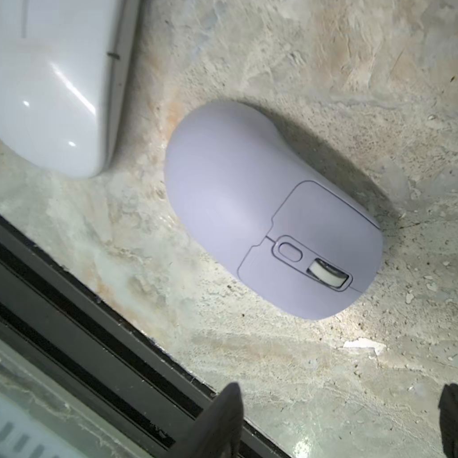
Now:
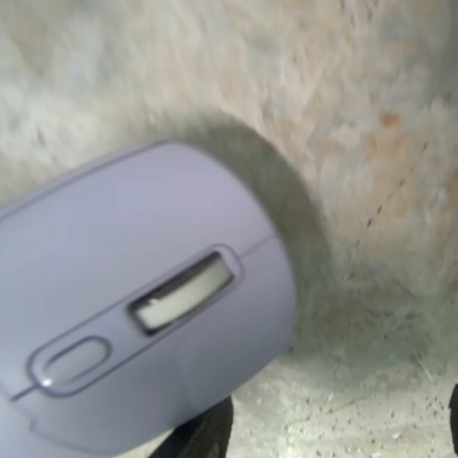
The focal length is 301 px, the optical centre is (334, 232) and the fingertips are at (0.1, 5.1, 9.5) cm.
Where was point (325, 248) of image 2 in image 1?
[420, 93]
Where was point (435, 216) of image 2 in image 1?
out of view
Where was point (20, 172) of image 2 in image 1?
[256, 14]
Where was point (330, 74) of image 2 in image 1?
out of view
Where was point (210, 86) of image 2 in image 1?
out of view
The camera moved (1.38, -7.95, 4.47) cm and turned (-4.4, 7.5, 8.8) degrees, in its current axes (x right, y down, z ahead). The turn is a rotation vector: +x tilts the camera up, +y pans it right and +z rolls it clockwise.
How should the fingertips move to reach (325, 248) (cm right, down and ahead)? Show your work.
Match in image 1: (420, 93)
Lens distortion: small, but non-square pixels can throw off triangulation
Depth: about 9.3 cm
Right of the camera = (x - centre x) * depth / focal length = (325 - 334) * 9.3 / 301 = -0.3 cm
Down from the camera = (y - centre y) * depth / focal length = (248 - 232) * 9.3 / 301 = 0.5 cm
From the fingertips = (right, down, depth) - fingertips = (-0.3, 0.5, 9.3) - (0.1, 5.1, 9.5) = (-0.4, -4.6, -0.2) cm
Between the fingers? no
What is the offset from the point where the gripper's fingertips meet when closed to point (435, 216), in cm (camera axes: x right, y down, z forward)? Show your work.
Match in image 1: out of view, so can't triangulate
Depth: about 9.5 cm
Right of the camera = (x - centre x) * depth / focal length = (435 - 334) * 9.5 / 301 = 3.2 cm
Down from the camera = (y - centre y) * depth / focal length = (216 - 232) * 9.5 / 301 = -0.5 cm
From the fingertips = (right, down, depth) - fingertips = (3.2, -0.5, 9.5) - (0.1, 5.1, 9.5) = (3.1, -5.6, 0.0) cm
Between the fingers? no
